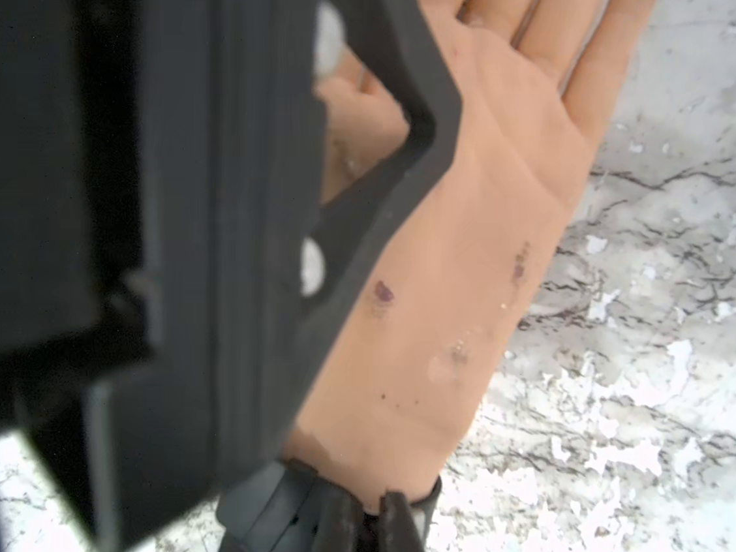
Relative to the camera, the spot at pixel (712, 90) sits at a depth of 14.5cm.
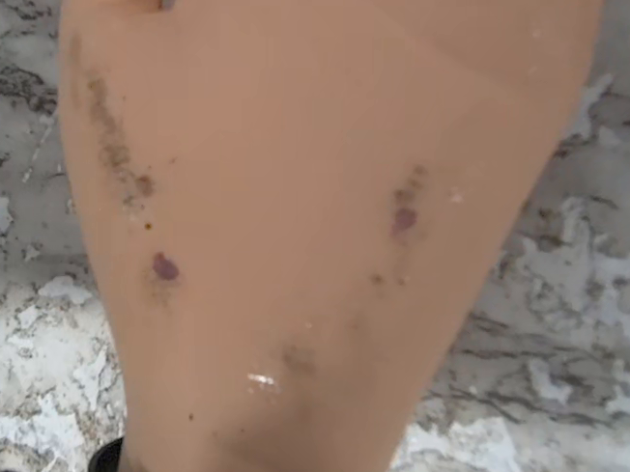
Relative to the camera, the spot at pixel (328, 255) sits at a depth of 9.9cm.
